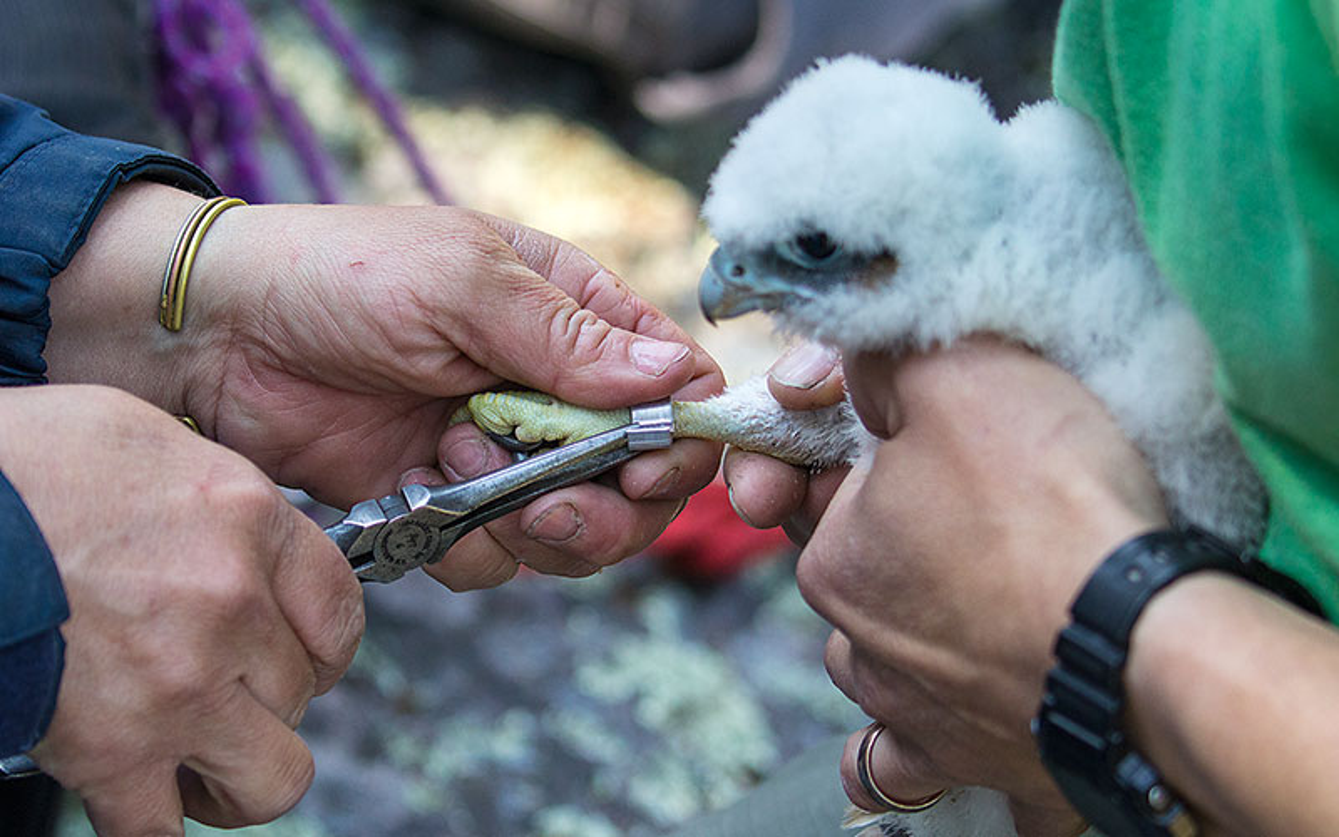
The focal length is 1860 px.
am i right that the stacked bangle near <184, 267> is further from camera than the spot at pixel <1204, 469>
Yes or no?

yes

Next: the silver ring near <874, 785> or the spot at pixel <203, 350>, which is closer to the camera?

the silver ring near <874, 785>

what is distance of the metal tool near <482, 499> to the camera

around 47.7 centimeters

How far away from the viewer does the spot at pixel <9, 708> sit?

around 39.9 centimeters

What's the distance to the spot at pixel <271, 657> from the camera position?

around 44.2 centimeters

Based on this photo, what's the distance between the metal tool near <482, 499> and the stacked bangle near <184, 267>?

around 10.8 centimeters

